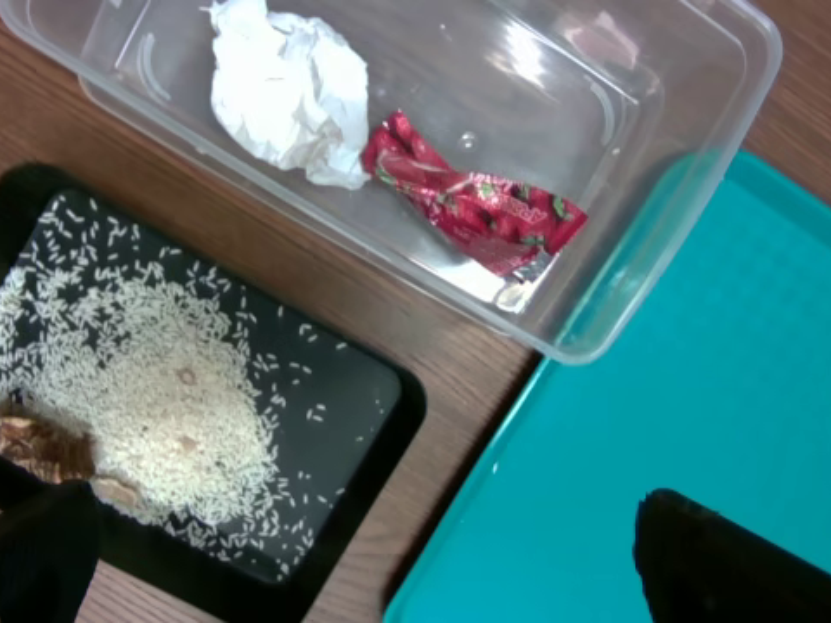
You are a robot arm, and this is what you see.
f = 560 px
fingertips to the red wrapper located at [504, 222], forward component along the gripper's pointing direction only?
about 228 mm
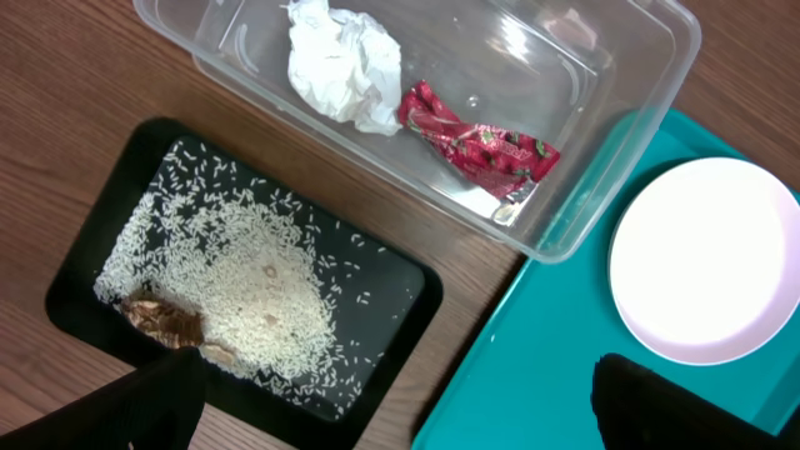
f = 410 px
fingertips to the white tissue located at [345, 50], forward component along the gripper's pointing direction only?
about 261 mm
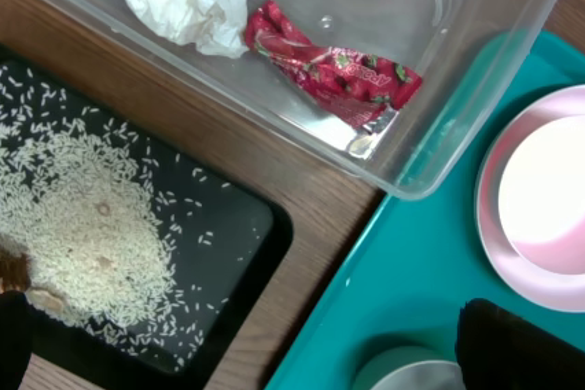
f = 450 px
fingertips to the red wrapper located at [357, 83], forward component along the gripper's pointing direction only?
about 228 mm
